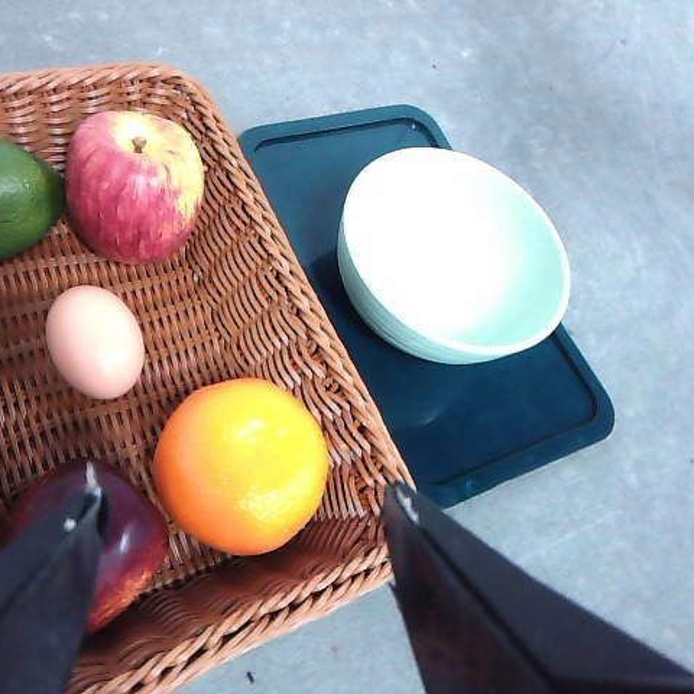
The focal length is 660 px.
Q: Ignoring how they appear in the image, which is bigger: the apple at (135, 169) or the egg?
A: apple
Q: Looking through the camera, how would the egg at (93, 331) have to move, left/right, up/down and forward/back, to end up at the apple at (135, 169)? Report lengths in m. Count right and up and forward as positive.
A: [0.02, 0.08, 0.01]
